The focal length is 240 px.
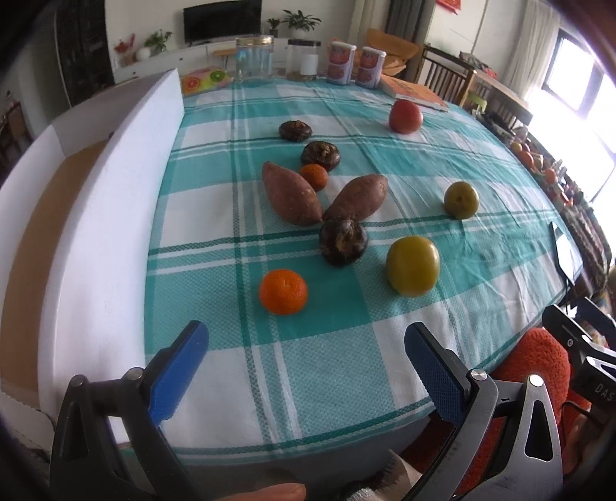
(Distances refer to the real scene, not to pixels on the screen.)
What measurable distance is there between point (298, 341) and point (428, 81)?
2.633 metres

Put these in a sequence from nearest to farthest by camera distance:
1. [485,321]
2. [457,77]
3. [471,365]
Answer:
[471,365]
[485,321]
[457,77]

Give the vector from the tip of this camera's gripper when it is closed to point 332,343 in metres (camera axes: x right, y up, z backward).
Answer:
(0.021, -0.032, -0.039)

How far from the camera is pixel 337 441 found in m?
0.132

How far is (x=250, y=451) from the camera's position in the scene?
119 millimetres

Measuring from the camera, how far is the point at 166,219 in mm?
215

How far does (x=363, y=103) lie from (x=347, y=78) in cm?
13.6

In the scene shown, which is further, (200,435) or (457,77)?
(457,77)

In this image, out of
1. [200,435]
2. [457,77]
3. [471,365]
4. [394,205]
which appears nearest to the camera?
[200,435]

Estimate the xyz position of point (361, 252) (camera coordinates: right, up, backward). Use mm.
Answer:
(47, 2, -196)

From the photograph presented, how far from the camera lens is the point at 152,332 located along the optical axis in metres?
0.155

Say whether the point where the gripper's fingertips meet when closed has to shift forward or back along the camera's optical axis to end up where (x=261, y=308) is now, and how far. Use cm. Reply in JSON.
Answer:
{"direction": "forward", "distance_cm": 4.9}

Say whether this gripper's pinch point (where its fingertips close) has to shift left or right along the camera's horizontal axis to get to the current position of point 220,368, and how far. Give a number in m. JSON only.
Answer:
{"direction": "left", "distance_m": 0.061}

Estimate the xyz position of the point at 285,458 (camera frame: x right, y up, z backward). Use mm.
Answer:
(-14, -143, -122)

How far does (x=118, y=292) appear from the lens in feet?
0.411

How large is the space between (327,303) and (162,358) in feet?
0.440

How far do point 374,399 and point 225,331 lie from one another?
123 millimetres

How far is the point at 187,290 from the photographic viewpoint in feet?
0.587

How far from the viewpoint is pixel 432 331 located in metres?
0.177

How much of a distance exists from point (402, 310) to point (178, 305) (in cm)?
18.7

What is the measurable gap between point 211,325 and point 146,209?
13.2cm

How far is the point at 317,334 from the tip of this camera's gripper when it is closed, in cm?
5.0

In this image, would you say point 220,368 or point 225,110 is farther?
point 225,110

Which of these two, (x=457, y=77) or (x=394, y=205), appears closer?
(x=394, y=205)

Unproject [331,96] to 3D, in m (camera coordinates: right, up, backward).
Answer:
(0.058, 0.343, -0.431)

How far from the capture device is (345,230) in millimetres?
190

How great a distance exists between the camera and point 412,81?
1.824 meters
